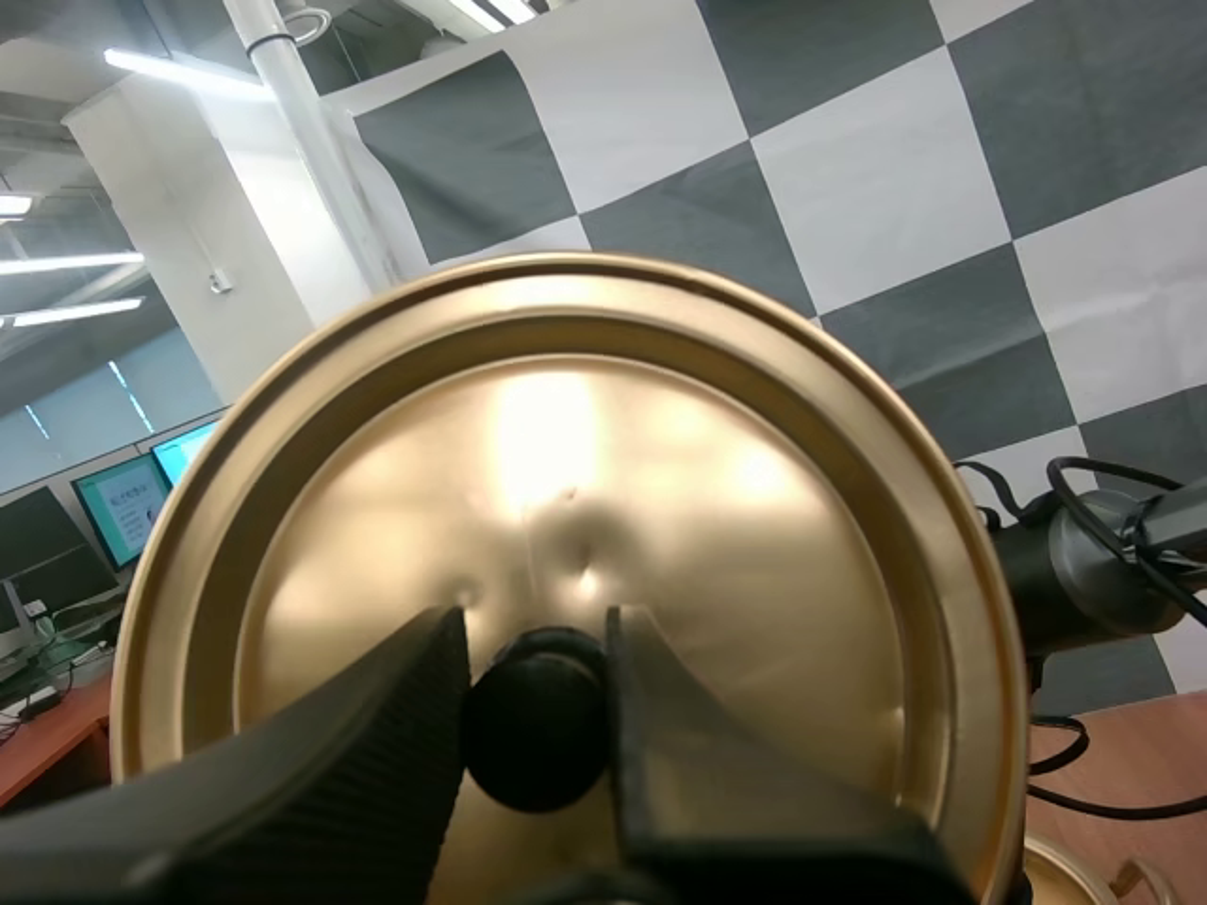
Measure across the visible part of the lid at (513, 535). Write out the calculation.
True span ≈ 16.8 cm
Edge pixels: (178, 487), (1010, 608)
Span in the image = sqrt((1010 - 178)^2 + (608 - 487)^2) = 841 px
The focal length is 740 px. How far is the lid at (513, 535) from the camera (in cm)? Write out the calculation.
Depth = focal length * true span / span in the image = 740 * 16.8 / 841 = 14.8 cm
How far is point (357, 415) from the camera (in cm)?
15.9
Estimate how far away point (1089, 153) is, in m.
0.538
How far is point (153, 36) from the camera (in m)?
3.549
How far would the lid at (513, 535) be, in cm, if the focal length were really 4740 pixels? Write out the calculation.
Depth = focal length * true span / span in the image = 4740 * 16.8 / 841 = 94.7 cm
